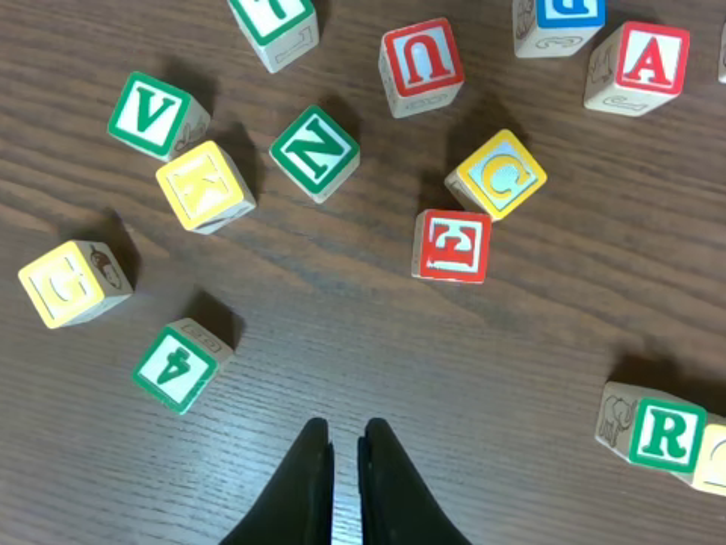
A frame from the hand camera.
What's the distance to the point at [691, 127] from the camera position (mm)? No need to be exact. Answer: 248 mm.
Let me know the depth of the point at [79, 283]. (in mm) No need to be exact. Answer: 211 mm.
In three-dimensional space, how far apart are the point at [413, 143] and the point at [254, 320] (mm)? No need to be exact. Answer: Best guess: 118 mm.
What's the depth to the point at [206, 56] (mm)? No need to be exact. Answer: Roughly 242 mm from the viewpoint.
